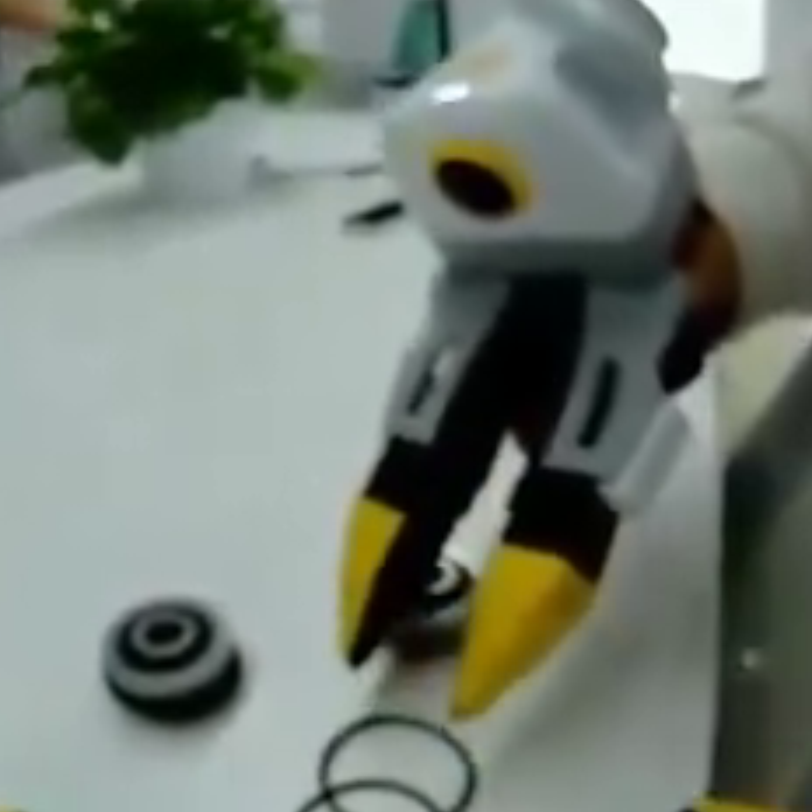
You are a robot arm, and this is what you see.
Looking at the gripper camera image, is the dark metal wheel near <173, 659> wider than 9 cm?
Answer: No
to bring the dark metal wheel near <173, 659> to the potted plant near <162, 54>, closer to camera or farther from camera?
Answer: farther
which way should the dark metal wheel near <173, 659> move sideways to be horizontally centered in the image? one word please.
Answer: right
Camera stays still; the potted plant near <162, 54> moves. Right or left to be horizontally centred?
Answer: right
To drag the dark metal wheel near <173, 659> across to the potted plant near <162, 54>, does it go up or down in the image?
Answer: up
